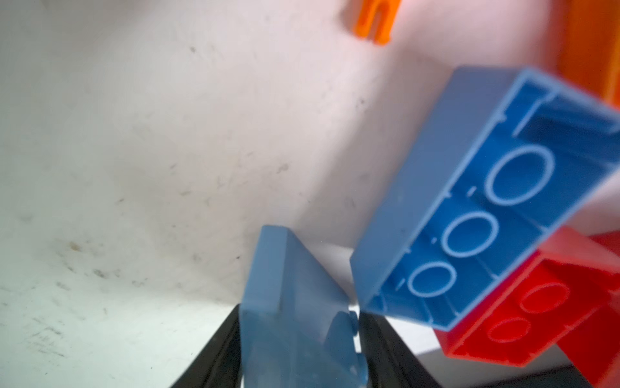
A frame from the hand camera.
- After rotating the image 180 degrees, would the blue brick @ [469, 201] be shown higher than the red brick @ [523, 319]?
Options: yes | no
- no
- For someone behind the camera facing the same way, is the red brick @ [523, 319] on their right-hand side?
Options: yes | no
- yes
